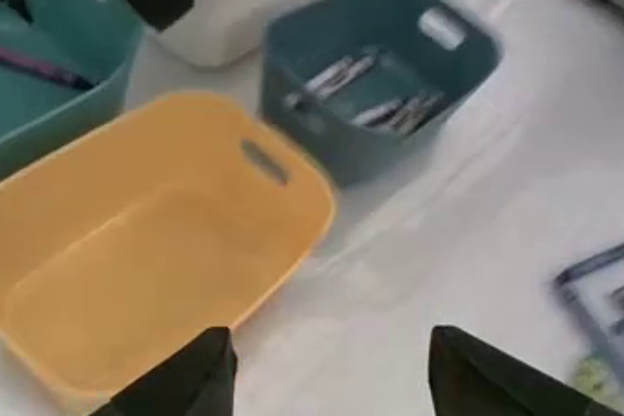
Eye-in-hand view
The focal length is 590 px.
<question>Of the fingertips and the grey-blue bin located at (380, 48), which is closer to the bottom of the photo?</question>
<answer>The fingertips</answer>
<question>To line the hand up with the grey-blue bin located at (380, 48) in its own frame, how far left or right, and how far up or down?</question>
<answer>0.066 m to the right; 0.050 m up</answer>
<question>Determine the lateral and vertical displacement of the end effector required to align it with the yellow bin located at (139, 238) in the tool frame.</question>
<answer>0.083 m to the left; 0.043 m down</answer>
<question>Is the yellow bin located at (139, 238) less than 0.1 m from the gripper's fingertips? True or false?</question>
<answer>False</answer>
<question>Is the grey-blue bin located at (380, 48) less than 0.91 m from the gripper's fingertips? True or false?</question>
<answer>True</answer>
